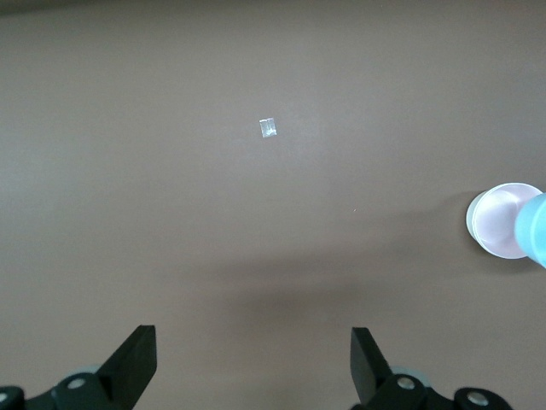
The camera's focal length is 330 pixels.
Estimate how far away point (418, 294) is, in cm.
57.8
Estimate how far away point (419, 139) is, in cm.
55.5
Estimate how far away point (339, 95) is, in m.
0.556
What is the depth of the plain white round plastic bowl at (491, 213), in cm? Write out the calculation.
Real size ≈ 11.9 cm
Edges: (492, 253), (508, 183)
Size in pixels = sqrt((508 - 492)^2 + (253 - 183)^2) = 72 px
Depth = focal length * real size / size in pixels = 330 * 11.9 / 72 = 54.5 cm
